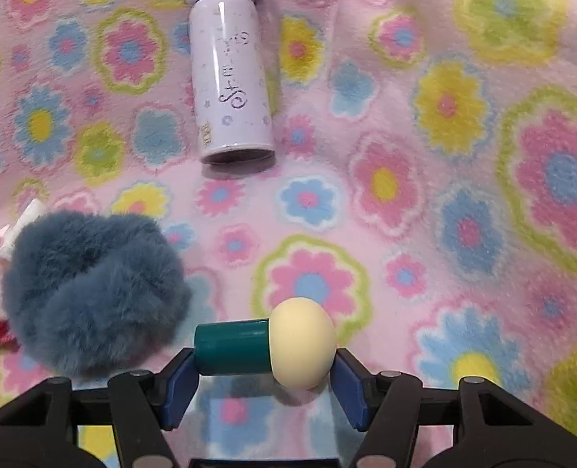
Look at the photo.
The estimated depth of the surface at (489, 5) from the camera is 6 in.
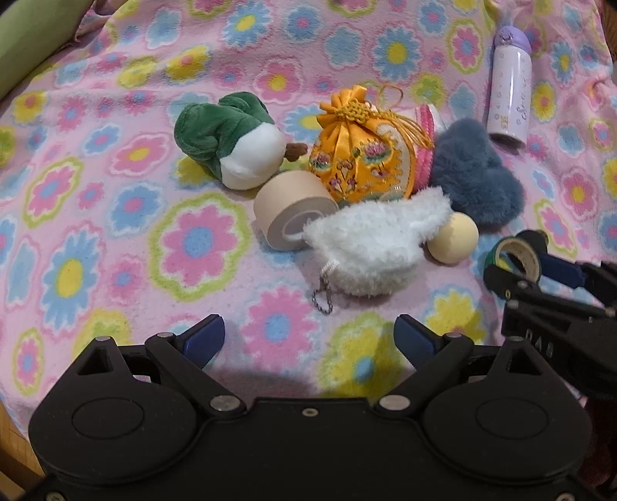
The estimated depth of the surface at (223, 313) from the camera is 6 in.
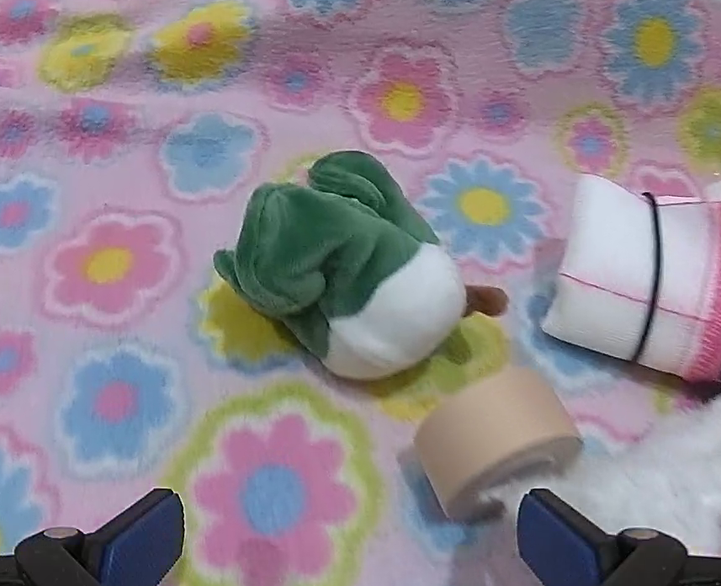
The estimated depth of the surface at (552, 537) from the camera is 5 in.
